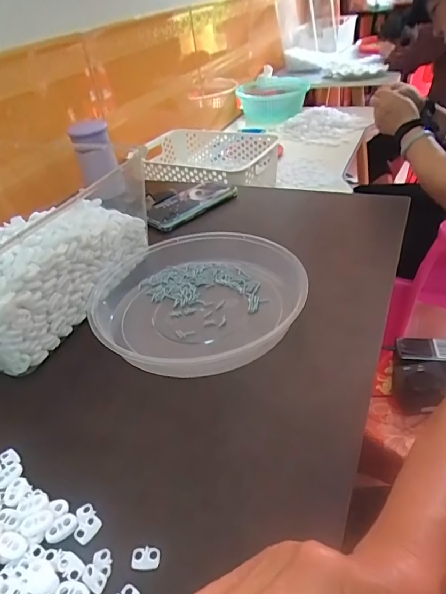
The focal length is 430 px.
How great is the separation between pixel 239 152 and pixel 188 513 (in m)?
0.88

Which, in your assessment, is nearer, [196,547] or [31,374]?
[196,547]

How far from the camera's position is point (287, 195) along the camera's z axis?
731mm

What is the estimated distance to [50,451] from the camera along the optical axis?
0.37m

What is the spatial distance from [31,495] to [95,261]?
0.26 metres

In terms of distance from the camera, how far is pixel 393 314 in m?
1.05

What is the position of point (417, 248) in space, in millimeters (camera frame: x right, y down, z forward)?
(531, -131, 1164)

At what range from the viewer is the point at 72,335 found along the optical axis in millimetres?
488

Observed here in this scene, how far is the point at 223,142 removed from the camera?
3.448ft

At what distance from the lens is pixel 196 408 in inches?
15.04

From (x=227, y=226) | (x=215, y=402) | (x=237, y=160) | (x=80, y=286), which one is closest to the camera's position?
(x=215, y=402)

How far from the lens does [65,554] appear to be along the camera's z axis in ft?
0.96

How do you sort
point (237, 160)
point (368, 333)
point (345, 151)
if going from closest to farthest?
point (368, 333), point (237, 160), point (345, 151)

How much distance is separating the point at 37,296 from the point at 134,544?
249 millimetres

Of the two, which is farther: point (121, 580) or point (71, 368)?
point (71, 368)

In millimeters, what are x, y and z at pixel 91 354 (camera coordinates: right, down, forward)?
(-140, 62, 456)

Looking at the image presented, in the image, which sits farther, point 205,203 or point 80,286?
point 205,203

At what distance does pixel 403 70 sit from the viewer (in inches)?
67.77

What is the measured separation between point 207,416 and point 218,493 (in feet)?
0.23

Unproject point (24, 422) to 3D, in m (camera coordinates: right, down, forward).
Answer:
(-0.184, 0.116, 0.397)

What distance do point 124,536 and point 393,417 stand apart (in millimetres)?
546

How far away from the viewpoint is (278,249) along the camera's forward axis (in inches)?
20.51

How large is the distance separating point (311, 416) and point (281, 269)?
0.20 meters
